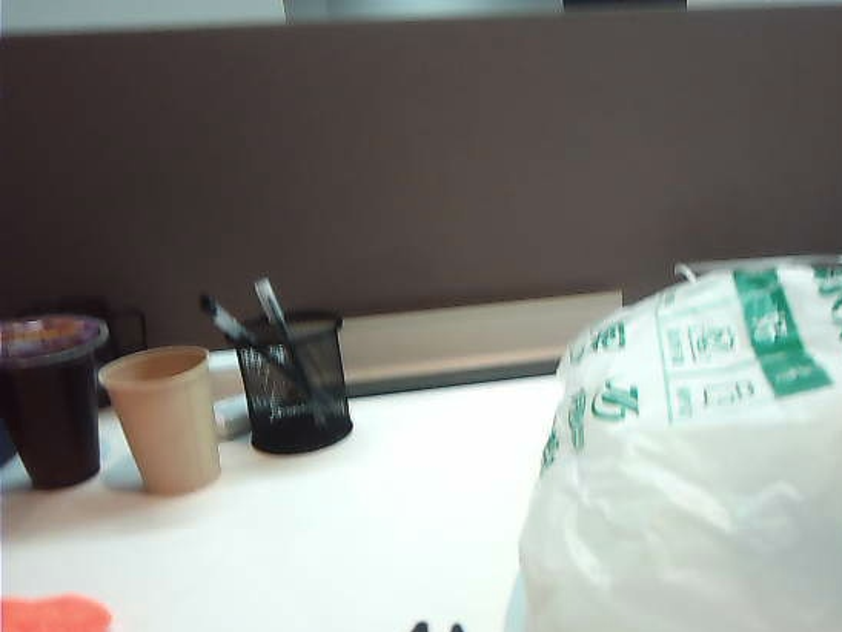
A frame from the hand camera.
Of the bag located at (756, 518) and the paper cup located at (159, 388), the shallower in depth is the bag.
